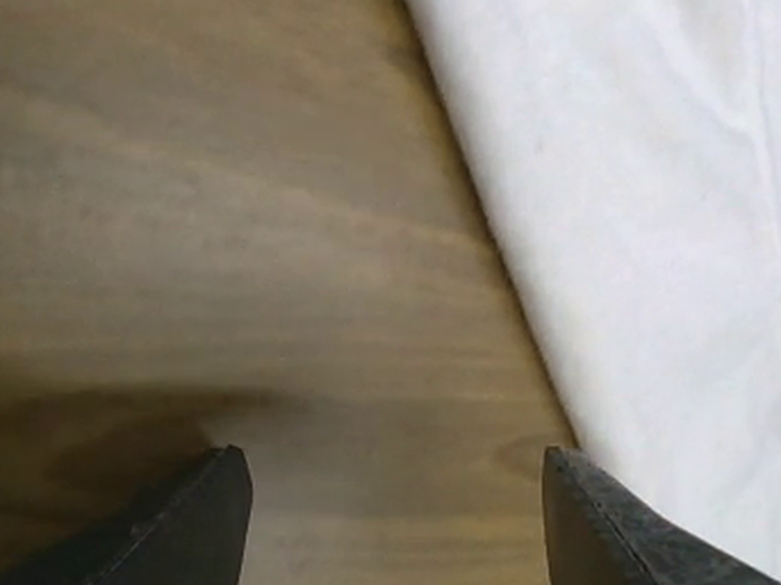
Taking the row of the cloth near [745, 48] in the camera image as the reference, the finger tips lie below it.
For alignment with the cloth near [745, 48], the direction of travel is right.
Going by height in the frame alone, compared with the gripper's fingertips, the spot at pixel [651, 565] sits lower.
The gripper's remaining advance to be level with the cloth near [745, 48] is 110 mm.
